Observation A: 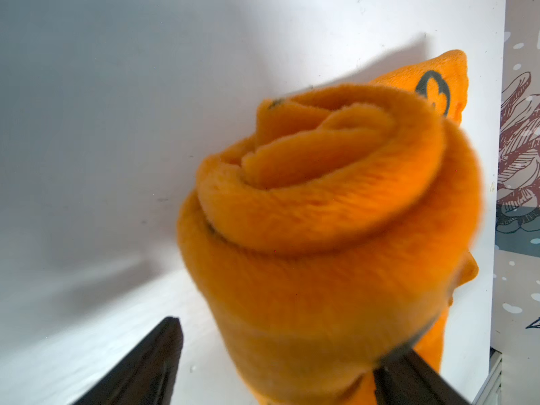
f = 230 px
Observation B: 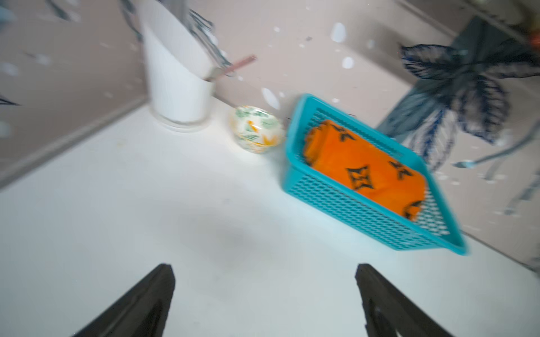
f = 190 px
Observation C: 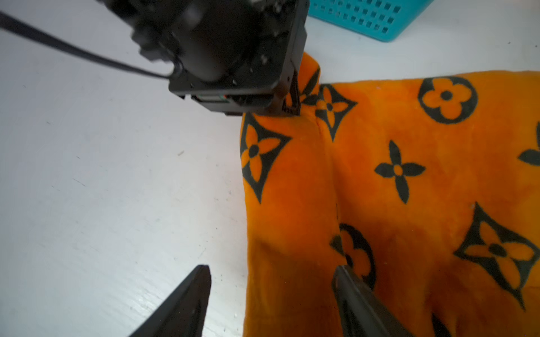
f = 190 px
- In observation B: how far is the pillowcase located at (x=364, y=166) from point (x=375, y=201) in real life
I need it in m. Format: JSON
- {"estimate_m": 0.070}
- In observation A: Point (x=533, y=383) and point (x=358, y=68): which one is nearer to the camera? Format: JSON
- {"estimate": "point (x=358, y=68)"}
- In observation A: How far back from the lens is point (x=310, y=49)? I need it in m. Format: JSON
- {"estimate_m": 0.148}
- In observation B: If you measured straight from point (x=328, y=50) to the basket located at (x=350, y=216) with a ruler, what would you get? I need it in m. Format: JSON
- {"estimate_m": 0.337}
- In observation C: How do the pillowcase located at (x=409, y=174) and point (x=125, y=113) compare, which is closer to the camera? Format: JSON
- {"estimate": "pillowcase located at (x=409, y=174)"}
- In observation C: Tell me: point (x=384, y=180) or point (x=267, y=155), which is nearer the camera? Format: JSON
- {"estimate": "point (x=267, y=155)"}
